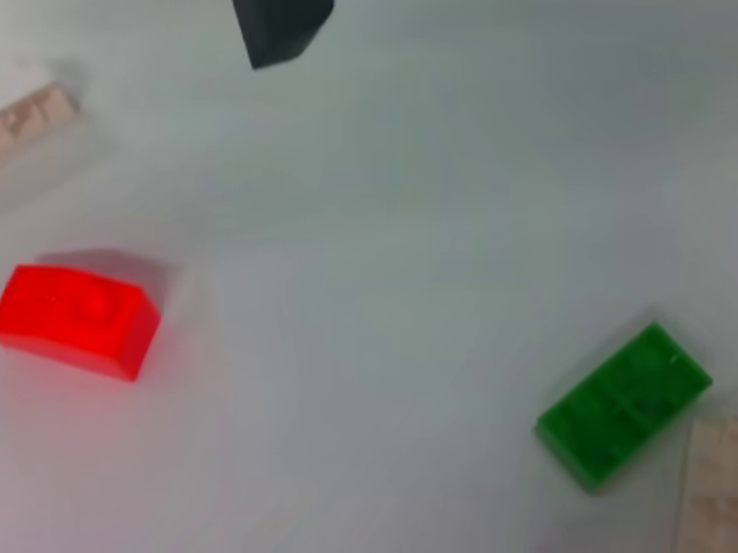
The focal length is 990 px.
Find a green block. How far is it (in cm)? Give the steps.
Position in the image: (624, 401)
Opposite edges: (560, 460), (684, 350)
Size in pixels = √((684 - 560)² + (460 - 350)²) = 166 px
True size ≈ 3.3 cm
Distance = focal length · true size / size in pixels = 990 · 3.3 / 166 = 19.7 cm
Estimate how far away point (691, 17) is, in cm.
24.3
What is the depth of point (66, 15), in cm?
25.4
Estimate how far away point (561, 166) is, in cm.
22.7
